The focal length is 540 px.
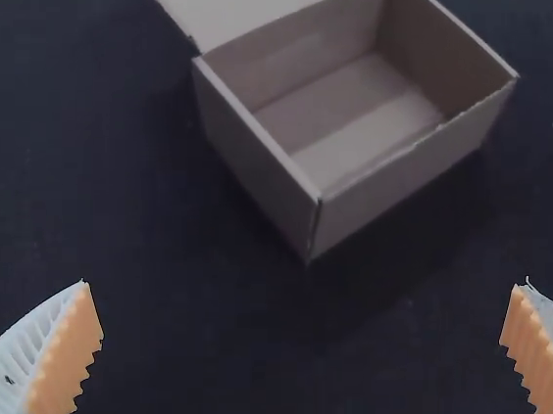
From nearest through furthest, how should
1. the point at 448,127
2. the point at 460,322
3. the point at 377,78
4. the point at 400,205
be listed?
1. the point at 448,127
2. the point at 460,322
3. the point at 400,205
4. the point at 377,78

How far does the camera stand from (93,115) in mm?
409

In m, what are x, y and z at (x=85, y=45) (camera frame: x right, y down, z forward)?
(-0.177, -0.148, 0.448)

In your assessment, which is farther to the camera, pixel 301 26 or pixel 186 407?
pixel 301 26

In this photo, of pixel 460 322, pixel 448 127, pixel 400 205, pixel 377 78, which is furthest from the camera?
pixel 377 78

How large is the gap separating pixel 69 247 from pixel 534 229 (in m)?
0.341

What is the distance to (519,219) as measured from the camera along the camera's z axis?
14.62 inches

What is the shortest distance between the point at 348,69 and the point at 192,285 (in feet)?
0.716

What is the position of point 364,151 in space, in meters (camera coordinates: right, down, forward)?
(0.064, -0.041, 0.395)

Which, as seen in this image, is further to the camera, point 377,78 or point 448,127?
point 377,78

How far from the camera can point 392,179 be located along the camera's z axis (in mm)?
319

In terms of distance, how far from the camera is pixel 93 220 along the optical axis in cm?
36.5

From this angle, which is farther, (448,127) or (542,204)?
(542,204)

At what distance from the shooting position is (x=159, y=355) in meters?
0.322

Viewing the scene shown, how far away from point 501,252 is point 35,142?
37.0 centimetres

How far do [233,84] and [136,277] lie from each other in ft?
0.484

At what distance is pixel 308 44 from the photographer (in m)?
0.383

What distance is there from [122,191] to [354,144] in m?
0.174

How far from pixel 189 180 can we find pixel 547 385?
31.3cm

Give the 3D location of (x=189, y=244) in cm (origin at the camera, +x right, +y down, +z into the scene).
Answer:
(-5.8, 2.5, 35.9)

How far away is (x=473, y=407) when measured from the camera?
30.7cm

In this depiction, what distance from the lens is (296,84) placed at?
418 millimetres

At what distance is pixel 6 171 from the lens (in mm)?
383
